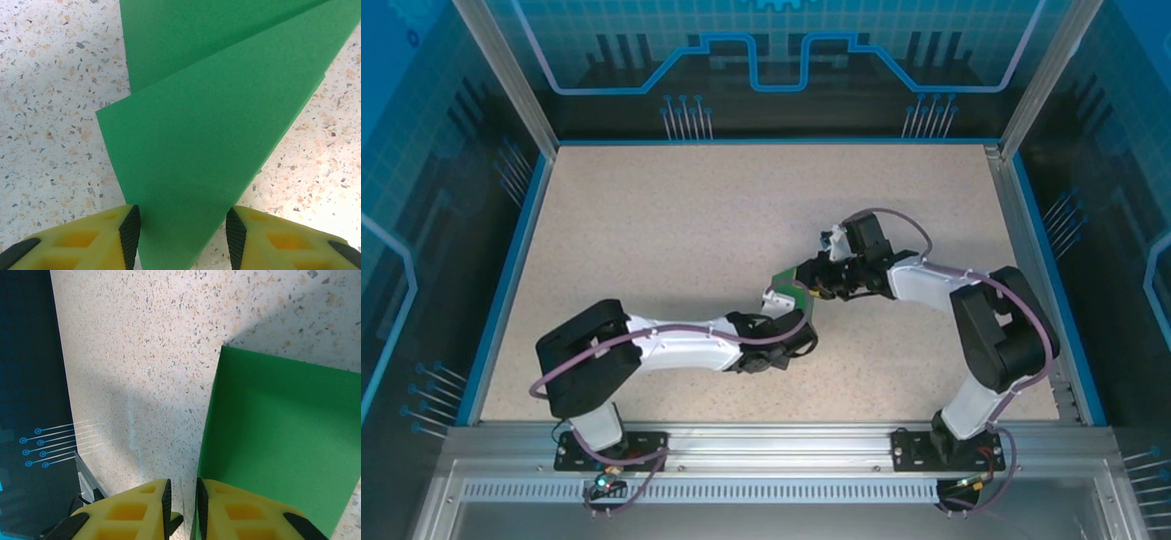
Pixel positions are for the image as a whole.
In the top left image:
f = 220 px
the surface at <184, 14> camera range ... 10.7cm
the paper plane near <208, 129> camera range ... 9.6cm
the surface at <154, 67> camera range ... 11.1cm
